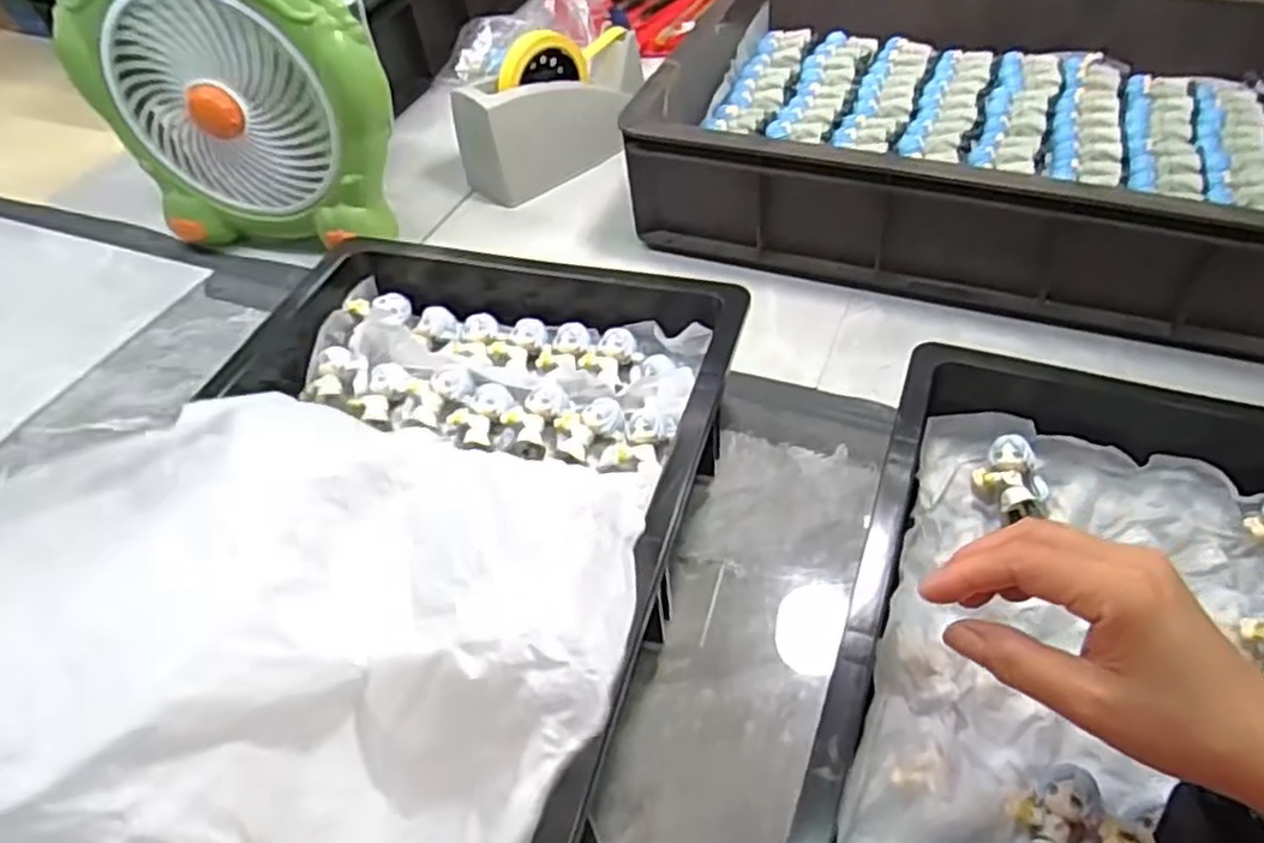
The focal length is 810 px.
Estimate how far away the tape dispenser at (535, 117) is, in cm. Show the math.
Edge pixels: (449, 92), (634, 92)
Actual span ≈ 17.7 cm
Span in the image = 634 - 449 = 185 px
Depth = focal length * actual span / span in the image = 810 * 17.7 / 185 = 77.5 cm
